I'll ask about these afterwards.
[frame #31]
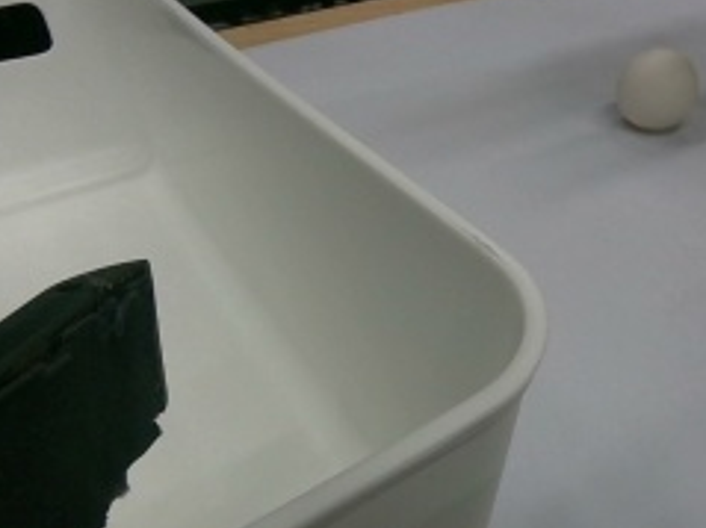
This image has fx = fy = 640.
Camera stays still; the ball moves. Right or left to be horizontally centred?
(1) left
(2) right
1
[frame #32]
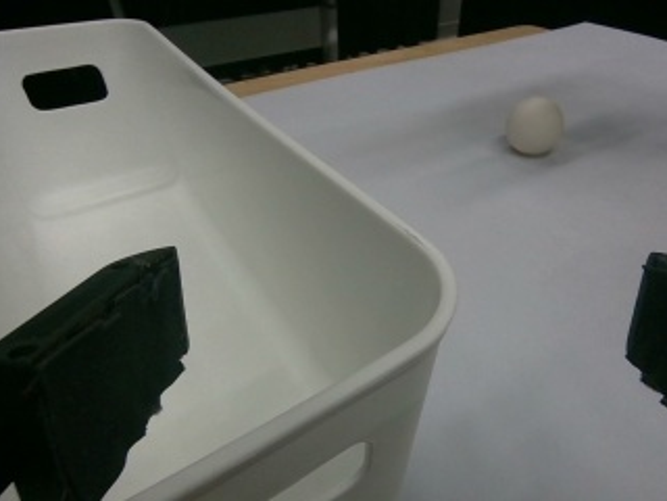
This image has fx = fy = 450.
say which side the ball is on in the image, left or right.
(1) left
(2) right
2
